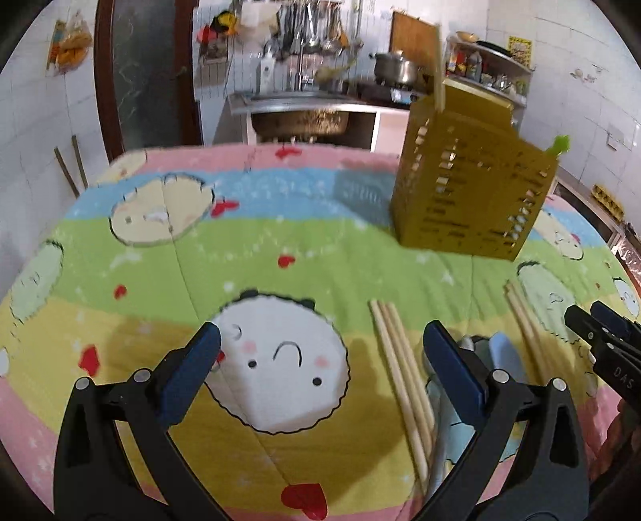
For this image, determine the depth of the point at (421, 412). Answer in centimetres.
11.5 centimetres

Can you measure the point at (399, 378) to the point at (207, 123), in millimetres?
1530 millimetres

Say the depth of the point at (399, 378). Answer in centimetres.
13.3 centimetres

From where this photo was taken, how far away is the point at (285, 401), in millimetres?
120 millimetres

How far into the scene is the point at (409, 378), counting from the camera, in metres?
0.133 metres

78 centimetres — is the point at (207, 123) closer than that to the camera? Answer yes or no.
no

